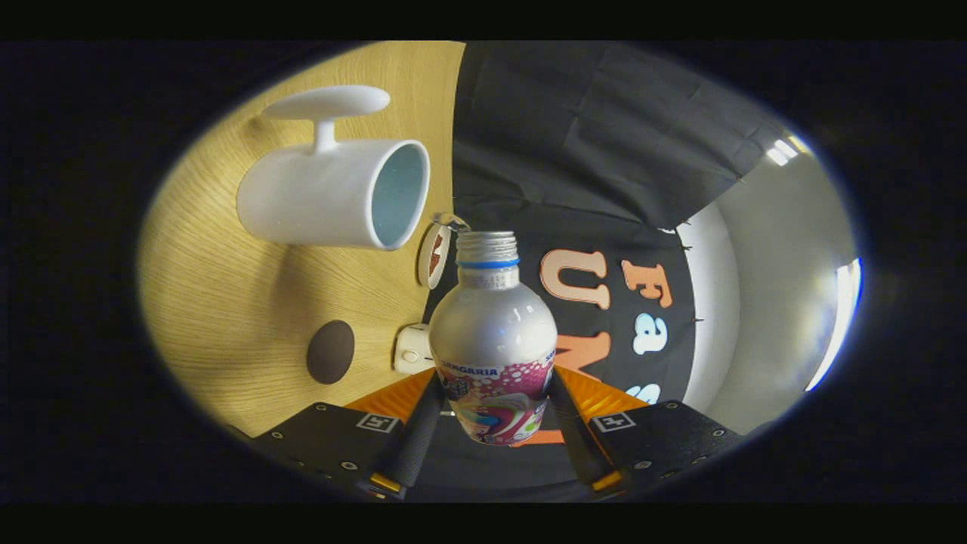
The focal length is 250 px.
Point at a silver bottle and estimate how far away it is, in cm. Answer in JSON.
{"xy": [492, 322], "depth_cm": 10.2}
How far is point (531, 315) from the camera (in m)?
0.109
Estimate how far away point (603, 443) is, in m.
0.062
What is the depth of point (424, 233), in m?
0.517
